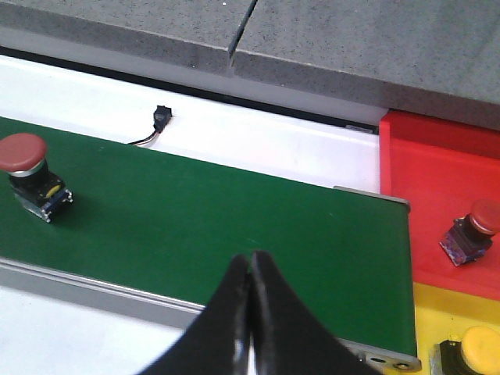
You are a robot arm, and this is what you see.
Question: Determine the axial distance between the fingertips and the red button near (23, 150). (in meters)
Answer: Approximately 0.190 m.

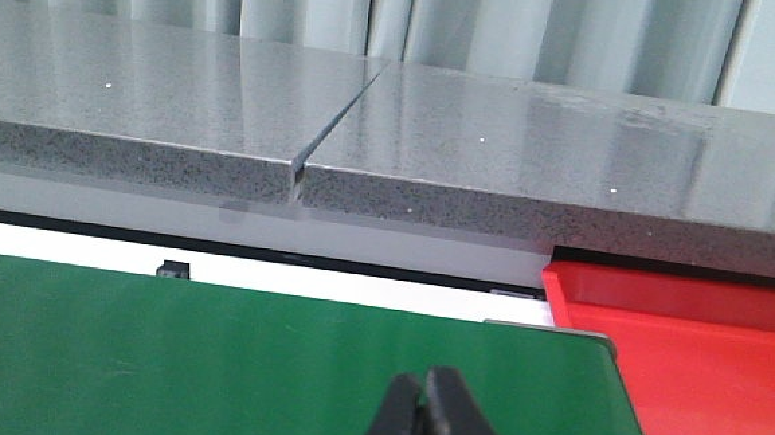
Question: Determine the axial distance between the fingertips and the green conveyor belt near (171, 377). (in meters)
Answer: Approximately 0.166 m.

